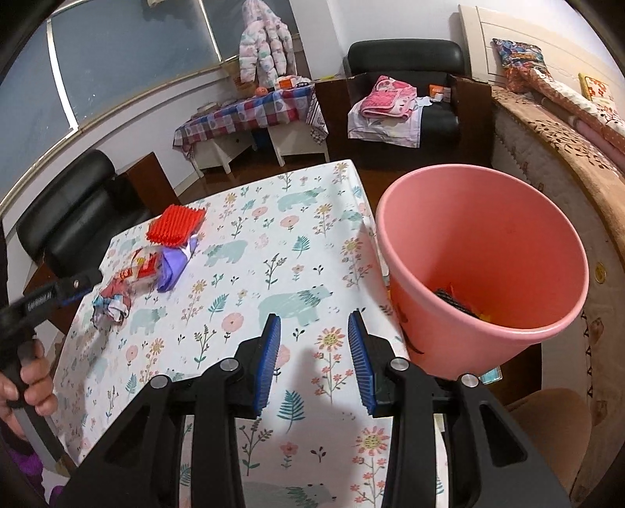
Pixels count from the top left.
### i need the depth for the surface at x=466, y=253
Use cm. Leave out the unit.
30.0

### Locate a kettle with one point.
not found

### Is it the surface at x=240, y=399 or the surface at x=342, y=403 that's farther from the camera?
surface at x=342, y=403

